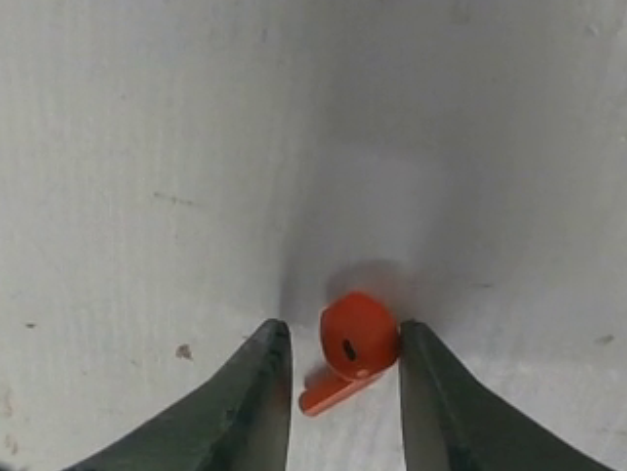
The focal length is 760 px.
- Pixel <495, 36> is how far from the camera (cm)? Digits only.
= 11.9
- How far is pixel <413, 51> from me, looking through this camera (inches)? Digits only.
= 4.8
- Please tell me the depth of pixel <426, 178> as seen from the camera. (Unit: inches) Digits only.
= 5.2
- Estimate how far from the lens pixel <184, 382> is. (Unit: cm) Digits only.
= 16.9
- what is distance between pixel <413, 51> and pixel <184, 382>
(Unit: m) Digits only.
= 0.089
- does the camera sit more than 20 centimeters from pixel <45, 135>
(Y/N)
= N
